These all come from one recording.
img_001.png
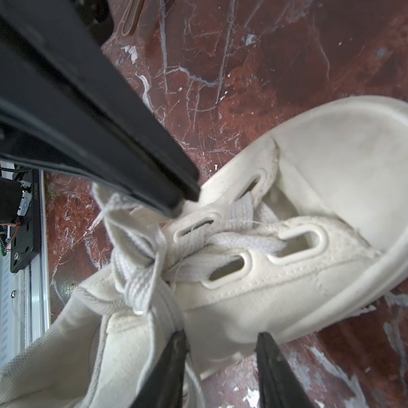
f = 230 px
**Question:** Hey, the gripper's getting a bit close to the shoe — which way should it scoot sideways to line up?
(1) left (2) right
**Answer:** 2

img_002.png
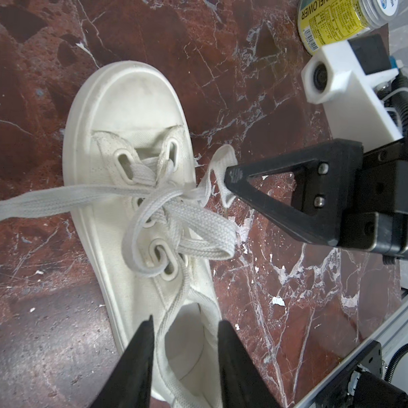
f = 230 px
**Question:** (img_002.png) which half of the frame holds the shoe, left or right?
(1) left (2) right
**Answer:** 1

